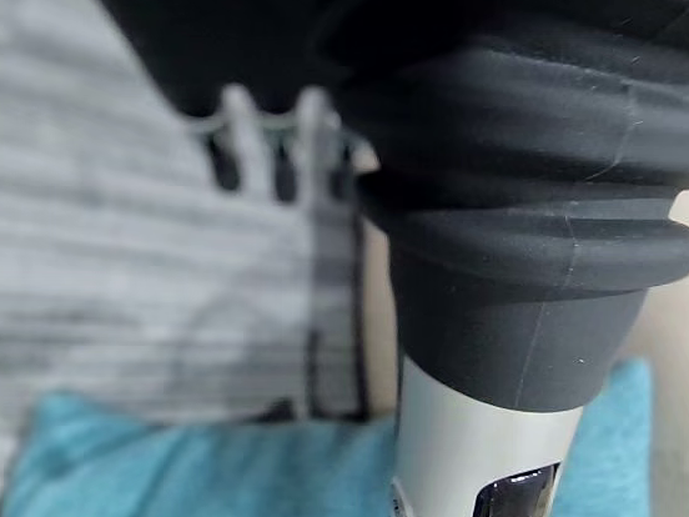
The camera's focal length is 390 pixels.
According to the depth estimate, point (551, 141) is 6 centimetres from the camera.
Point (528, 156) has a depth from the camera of 7 centimetres.
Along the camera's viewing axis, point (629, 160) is 6 centimetres out.
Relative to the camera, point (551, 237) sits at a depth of 7 centimetres.
